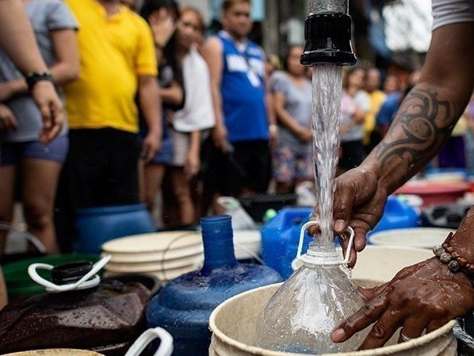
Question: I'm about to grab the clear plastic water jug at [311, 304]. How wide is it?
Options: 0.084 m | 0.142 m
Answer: 0.142 m

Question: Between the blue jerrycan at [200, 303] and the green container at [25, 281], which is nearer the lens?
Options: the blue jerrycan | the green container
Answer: the blue jerrycan

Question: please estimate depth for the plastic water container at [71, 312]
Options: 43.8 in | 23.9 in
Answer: 43.8 in

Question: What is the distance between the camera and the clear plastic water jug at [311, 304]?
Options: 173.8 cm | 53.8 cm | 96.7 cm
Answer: 96.7 cm

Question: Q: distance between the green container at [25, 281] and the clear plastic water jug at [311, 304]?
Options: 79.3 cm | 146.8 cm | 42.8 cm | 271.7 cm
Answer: 79.3 cm

